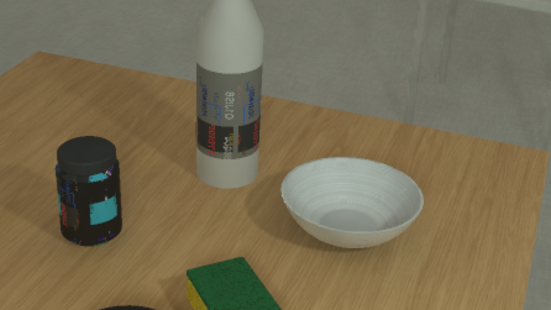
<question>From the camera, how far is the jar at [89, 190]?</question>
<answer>About 893 mm.</answer>
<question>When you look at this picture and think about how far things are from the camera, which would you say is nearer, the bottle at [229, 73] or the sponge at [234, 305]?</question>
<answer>The sponge.</answer>
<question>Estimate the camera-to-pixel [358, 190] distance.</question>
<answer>About 1025 mm.</answer>
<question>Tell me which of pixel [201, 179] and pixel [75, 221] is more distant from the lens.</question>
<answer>Pixel [201, 179].</answer>
